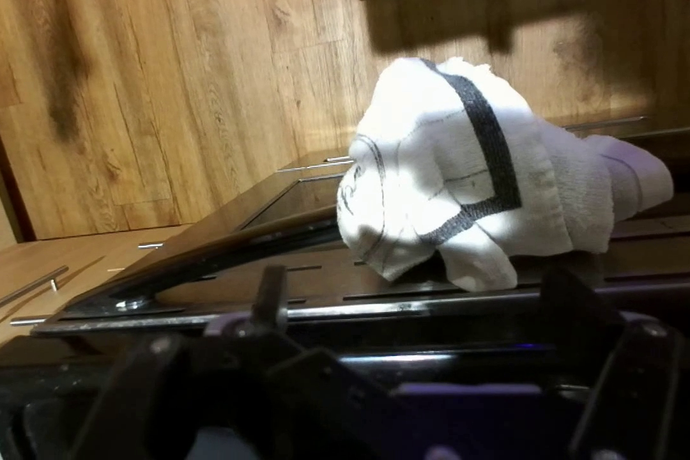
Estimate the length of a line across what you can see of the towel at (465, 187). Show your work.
True size ≈ 14.9 cm
Edges: (357, 129), (580, 250)
Apparent size = √((580 − 357)² + (250 − 129)²) = 254 px
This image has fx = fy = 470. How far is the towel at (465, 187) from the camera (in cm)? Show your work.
Depth = focal length × true size ÷ apparent size = 470 × 14.9 ÷ 254 = 27.6 cm
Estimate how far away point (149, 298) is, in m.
0.354
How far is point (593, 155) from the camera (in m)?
0.258
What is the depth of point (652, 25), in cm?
97.7
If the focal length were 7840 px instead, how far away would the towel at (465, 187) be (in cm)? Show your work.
Depth = focal length × true size ÷ apparent size = 7840 × 14.9 ÷ 254 = 459.9 cm
